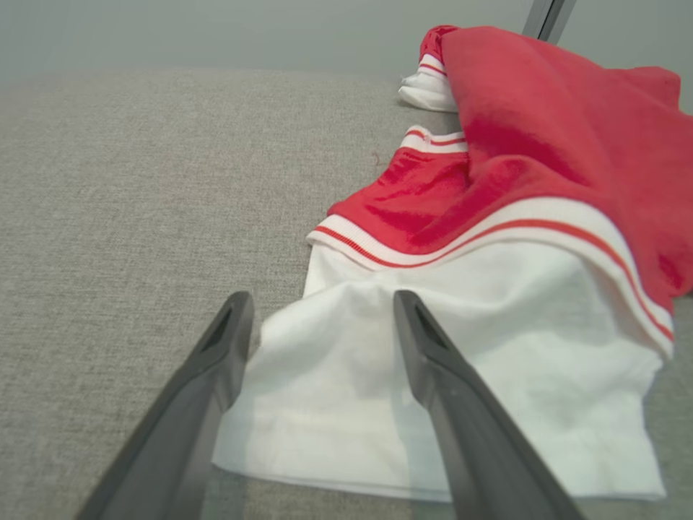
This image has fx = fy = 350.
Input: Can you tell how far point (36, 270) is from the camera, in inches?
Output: 5.4 in
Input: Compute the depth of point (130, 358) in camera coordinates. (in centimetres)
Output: 11.4 cm
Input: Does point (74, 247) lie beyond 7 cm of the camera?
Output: Yes
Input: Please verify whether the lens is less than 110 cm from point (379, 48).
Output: Yes
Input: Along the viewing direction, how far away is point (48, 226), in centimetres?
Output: 15.4 cm
